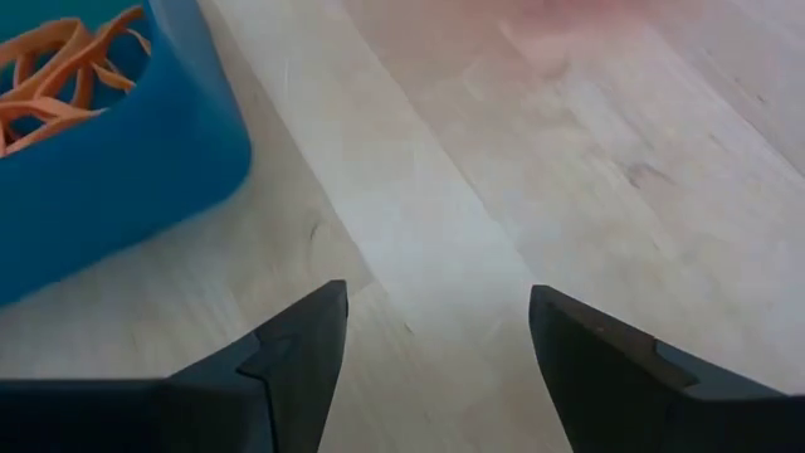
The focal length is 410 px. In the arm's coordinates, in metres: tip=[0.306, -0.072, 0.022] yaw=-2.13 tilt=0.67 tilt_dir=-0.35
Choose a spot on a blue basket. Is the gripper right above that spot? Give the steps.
Blue basket: at (130, 171)
Going straight down, the gripper lands at: (451, 310)
Gap right in the image: about -0.087 m
Gap up in the image: about 0.035 m
Image right, in the arm's axes = (cos(yaw), sin(yaw)) = (cos(-2.13), sin(-2.13)) = (-0.531, -0.848)
Image up, in the arm's axes = (-sin(yaw), cos(yaw)) = (0.848, -0.531)
Move = gap right * image right + gap up * image up = -0.087 * (-0.531, -0.848) + 0.035 * (0.848, -0.531) = (0.076, 0.055) m
Target = tip + move = (0.306, -0.072) + (0.076, 0.055) = (0.382, -0.017) m
Distance to move = sqrt(0.076^2 + 0.055^2) = 0.094 m
Lined up (within 0.02 m)? 0.094 >= 0.02, so no
